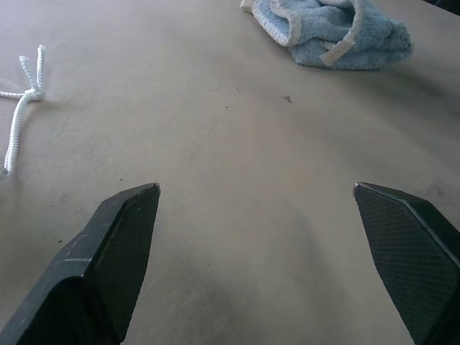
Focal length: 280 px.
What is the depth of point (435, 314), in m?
0.062
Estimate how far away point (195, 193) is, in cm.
14.7
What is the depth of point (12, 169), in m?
0.136
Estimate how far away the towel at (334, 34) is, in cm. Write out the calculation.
Physical size ≈ 13.3 cm
Opposite edges: (269, 34), (409, 34)
Apparent size = 409 - 269 = 140 px
Distance = focal length · physical size / apparent size = 280 · 13.3 / 140 = 26.6 cm
